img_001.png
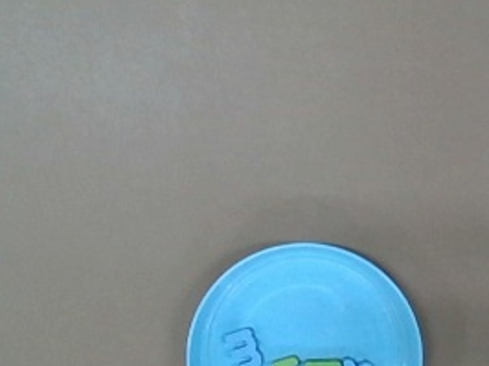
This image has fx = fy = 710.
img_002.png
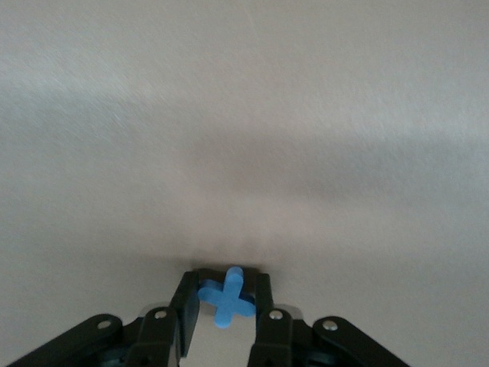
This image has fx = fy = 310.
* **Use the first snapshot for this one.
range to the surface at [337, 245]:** 0.614 metres.
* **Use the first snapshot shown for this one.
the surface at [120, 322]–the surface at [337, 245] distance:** 0.202 metres.
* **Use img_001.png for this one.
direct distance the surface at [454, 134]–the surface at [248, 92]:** 0.180 metres.
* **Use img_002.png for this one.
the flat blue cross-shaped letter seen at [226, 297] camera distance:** 0.147 metres.
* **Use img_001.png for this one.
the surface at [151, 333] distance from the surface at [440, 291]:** 0.255 metres.
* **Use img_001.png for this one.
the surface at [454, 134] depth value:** 0.595 metres.
